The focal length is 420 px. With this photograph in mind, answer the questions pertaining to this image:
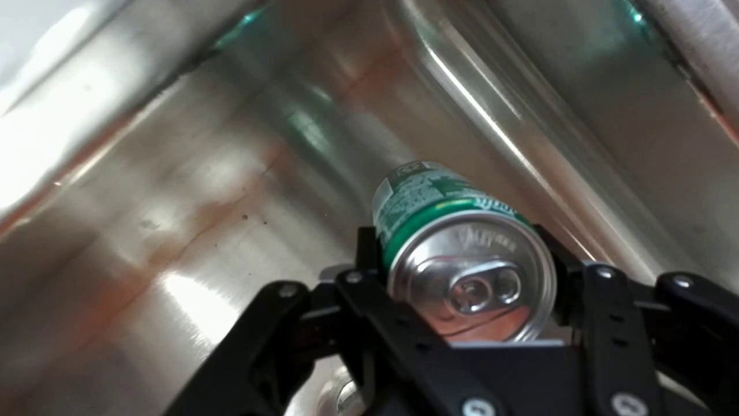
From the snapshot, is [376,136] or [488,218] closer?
[488,218]

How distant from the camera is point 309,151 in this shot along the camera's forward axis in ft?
0.78

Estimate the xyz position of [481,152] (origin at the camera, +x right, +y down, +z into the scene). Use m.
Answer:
(0.062, -0.033, 0.243)

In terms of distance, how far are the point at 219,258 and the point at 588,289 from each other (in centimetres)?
19.0

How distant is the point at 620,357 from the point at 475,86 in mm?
183

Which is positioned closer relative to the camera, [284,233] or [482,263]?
[482,263]

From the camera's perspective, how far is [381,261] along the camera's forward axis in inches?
5.61

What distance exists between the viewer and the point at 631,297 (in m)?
0.11

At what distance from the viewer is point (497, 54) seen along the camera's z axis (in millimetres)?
233

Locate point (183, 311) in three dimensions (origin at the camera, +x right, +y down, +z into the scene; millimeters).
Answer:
(-107, 58, 239)

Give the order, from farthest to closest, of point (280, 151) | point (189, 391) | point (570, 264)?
point (280, 151) > point (570, 264) > point (189, 391)

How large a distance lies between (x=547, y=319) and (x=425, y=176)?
0.07 meters

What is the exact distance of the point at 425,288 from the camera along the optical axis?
138 millimetres

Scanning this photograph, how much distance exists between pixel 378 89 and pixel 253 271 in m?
0.12

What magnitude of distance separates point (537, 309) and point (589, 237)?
0.436ft

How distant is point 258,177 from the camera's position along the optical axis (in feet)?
0.77

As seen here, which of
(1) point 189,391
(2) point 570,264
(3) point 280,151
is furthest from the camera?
(3) point 280,151

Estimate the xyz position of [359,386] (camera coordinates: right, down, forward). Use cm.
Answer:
(-0.4, 4.7, 11.2)

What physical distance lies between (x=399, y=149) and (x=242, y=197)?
3.62 inches

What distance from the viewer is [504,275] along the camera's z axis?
139 millimetres

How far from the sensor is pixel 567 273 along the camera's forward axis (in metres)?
0.13

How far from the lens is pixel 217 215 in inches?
9.22

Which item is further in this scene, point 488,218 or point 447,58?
point 447,58
